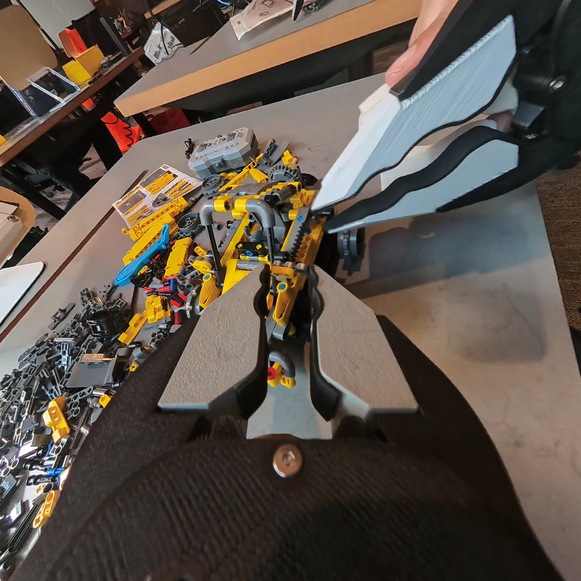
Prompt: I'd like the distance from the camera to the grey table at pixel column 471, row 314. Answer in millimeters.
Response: It's roughly 160 millimeters from the lens.

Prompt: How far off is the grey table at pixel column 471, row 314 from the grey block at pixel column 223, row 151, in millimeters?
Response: It comes to 355 millimeters.

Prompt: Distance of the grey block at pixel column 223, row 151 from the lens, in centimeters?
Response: Roughly 34.6 centimeters.

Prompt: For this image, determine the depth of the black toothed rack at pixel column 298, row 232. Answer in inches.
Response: 6.5 inches or so.

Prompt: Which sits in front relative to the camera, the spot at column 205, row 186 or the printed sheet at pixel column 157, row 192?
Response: The spot at column 205, row 186, it seems.

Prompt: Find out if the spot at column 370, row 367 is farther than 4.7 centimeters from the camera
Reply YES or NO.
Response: YES

